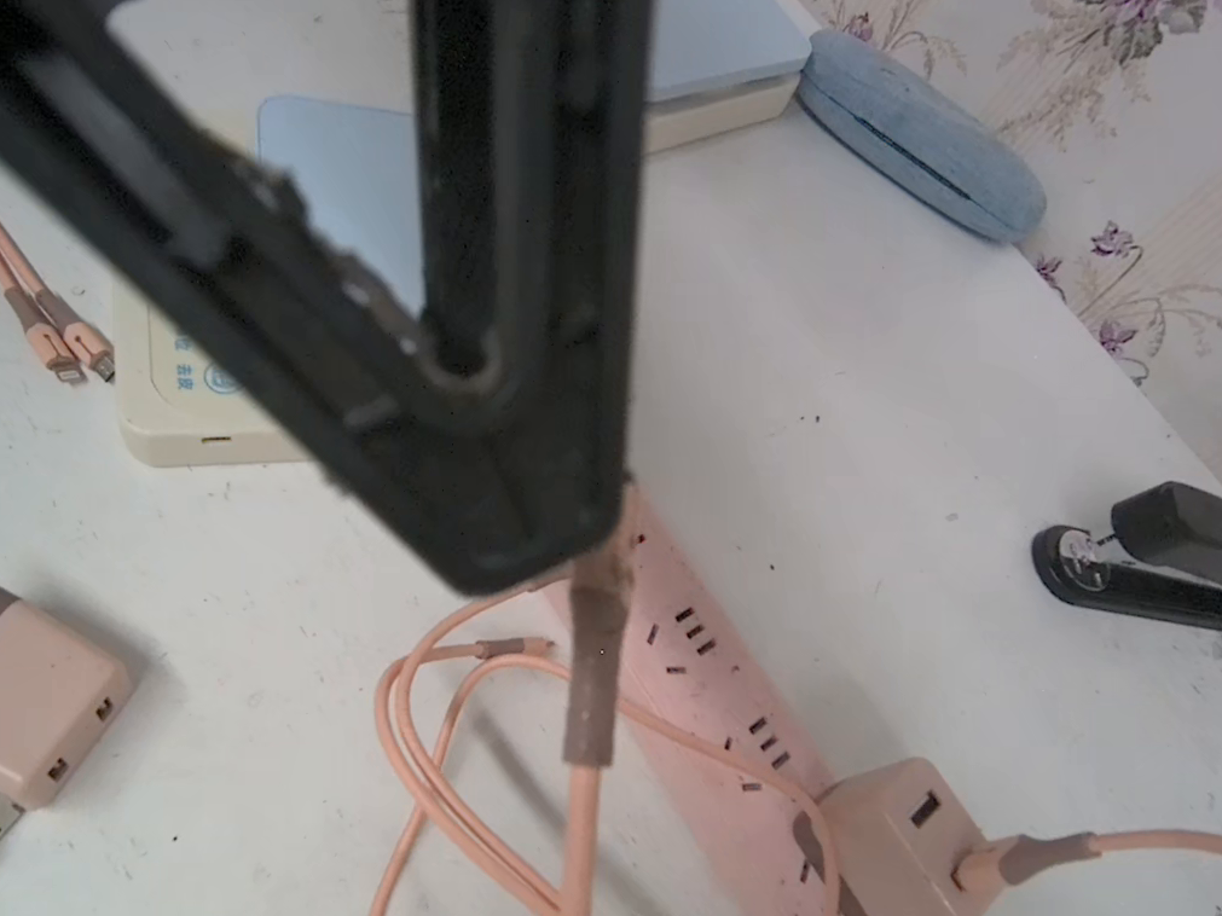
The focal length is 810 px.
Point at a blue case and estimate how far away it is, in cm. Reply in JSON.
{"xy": [921, 141], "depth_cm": 43.9}
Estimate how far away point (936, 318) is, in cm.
43.0
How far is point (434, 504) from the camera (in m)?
0.064
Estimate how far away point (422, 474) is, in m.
0.062
